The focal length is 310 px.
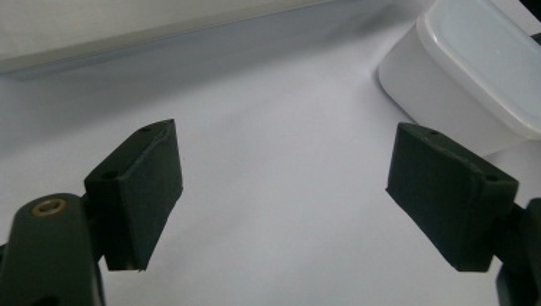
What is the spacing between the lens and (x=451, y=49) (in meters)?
0.21

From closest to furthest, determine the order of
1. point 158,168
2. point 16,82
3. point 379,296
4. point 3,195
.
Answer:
1. point 158,168
2. point 3,195
3. point 16,82
4. point 379,296

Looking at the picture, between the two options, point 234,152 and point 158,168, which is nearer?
point 158,168

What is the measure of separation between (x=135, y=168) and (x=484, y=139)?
0.26m

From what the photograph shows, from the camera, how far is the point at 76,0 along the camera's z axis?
0.598 feet

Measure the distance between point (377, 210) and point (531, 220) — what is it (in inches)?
6.07

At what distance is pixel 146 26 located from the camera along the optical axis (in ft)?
0.63

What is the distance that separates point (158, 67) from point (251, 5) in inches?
3.43

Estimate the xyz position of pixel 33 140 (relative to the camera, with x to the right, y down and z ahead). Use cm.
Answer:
(-12.3, -0.6, 15.8)

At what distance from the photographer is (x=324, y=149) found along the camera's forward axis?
224mm

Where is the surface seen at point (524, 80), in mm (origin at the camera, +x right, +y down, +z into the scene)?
(191, -54, 235)

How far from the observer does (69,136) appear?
165 millimetres

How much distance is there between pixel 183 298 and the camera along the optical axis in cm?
15.4

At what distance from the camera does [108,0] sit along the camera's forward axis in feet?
0.62

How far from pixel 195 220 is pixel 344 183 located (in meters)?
0.10

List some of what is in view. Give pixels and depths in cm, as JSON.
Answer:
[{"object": "box", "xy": [477, 69], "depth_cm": 21.5}]

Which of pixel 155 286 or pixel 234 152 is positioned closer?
pixel 155 286

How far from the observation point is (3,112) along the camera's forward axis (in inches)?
6.23
